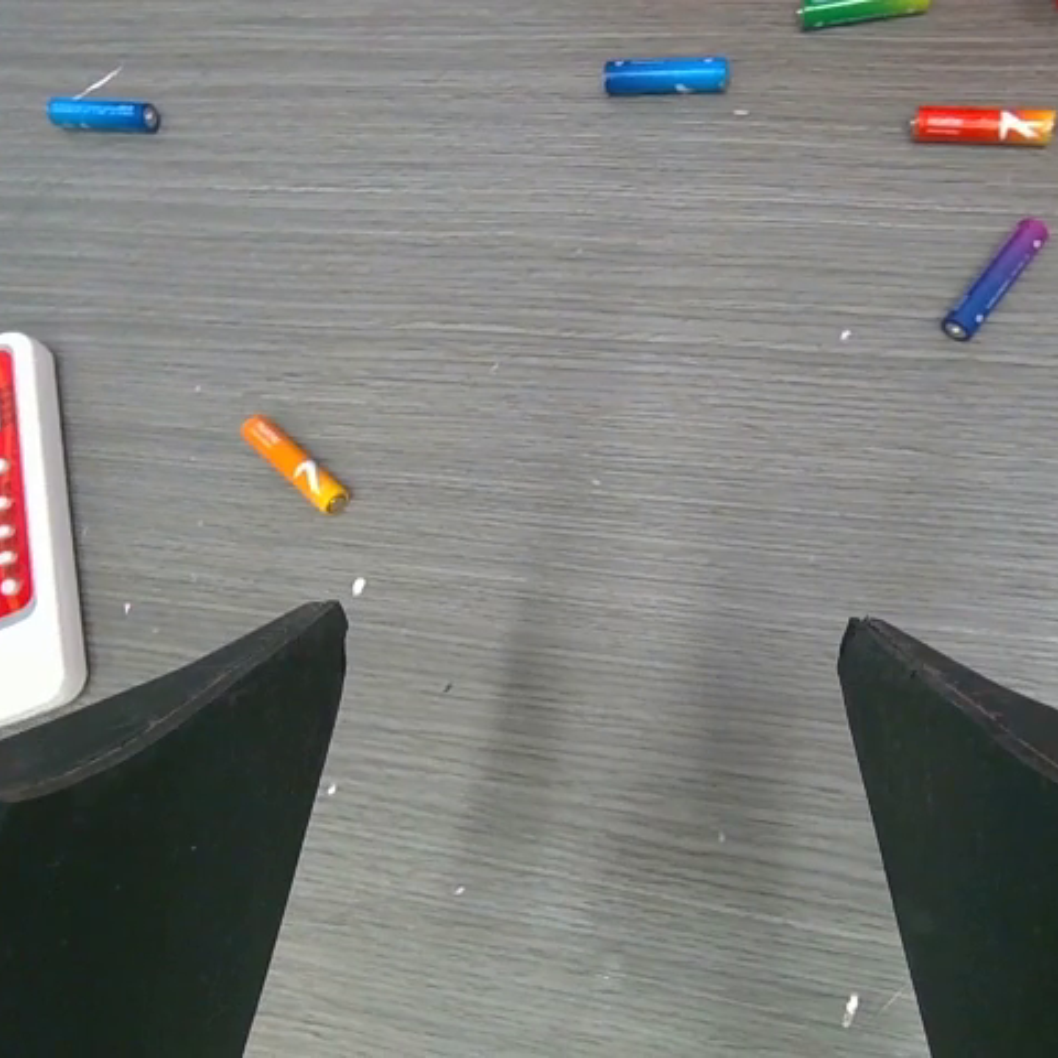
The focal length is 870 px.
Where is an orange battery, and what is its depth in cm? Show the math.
Pixel: (265, 439)
Endpoints: (248, 419), (342, 508)
Size in the image = √((342 - 248)² + (508 - 419)²) = 129 px
True size ≈ 4.4 cm
Distance = focal length × true size / size in the image = 870 × 4.4 / 129 = 29.7 cm
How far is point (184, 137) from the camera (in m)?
0.326
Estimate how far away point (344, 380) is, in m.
0.291
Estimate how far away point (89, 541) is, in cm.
29.0
